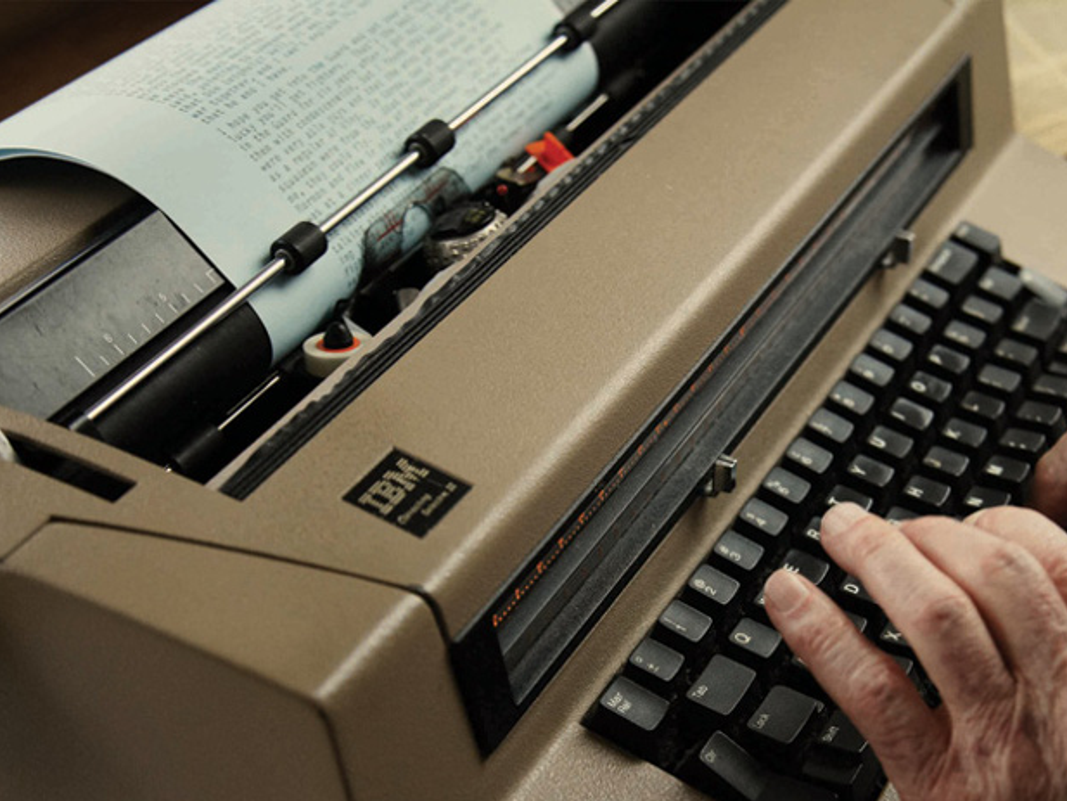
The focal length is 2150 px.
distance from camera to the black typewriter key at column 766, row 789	68.3 cm
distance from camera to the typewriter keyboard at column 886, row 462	79.0 cm
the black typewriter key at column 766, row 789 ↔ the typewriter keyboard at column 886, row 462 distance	15.9 cm
